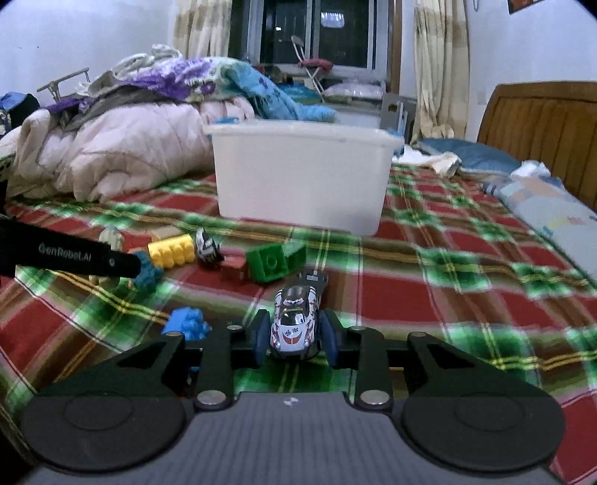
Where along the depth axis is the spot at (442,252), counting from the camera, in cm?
The depth is 34.0 cm.
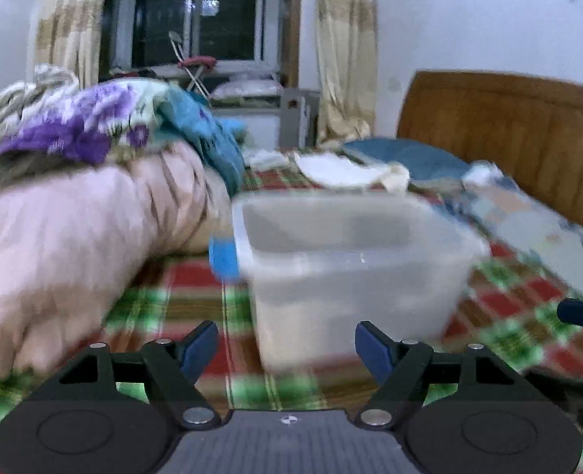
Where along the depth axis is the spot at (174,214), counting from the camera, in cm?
The depth is 45.4 cm.
